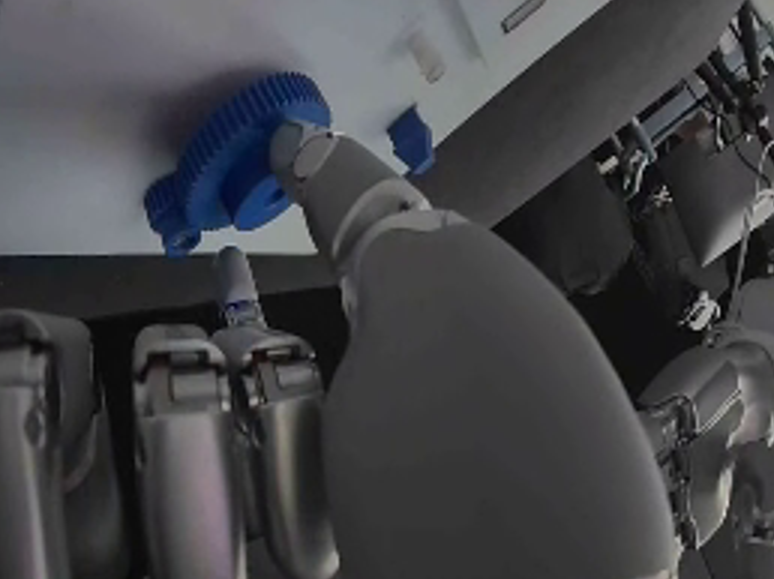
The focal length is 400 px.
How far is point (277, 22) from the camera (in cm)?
10.8
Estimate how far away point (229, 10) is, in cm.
9.5
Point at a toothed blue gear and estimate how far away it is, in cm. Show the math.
Pixel: (223, 175)
Opposite edges: (170, 254), (314, 81)
Apparent size = √((314 - 170)² + (254 - 81)²) = 225 px
Real size ≈ 7.5 cm
Distance = focal length · real size / apparent size = 400 · 7.5 / 225 = 13.3 cm
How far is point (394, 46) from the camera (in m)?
0.145
